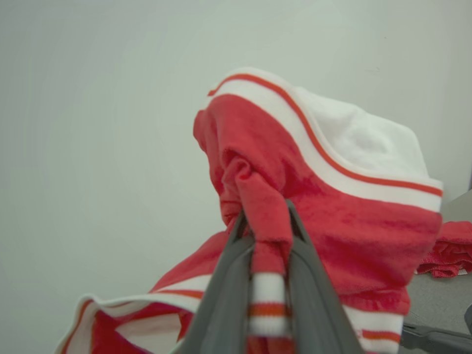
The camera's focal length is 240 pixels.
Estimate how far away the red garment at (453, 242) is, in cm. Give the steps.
True size ~ 11.0 cm
Endpoints: (450, 221), (459, 270)
Apparent size = sqrt((459 - 450)**2 + (270 - 221)**2) = 50 px
Distance from the camera = focal length * true size / apparent size = 240 * 11.0 / 50 = 52.8 cm
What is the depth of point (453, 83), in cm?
110.9
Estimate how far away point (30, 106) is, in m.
0.430
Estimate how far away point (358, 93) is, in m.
0.827
